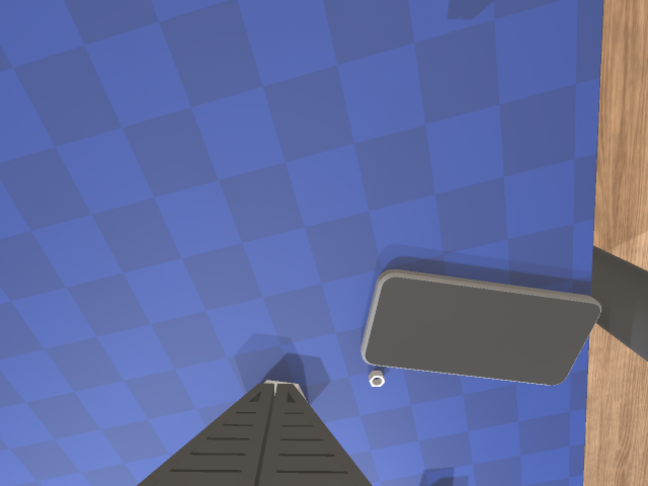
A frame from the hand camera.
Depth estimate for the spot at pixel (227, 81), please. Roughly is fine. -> 16 cm
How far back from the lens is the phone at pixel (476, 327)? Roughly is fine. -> 21 cm
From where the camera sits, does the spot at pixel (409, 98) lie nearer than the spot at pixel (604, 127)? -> yes
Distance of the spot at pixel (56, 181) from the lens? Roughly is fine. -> 18 cm
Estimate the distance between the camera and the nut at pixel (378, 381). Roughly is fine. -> 23 cm
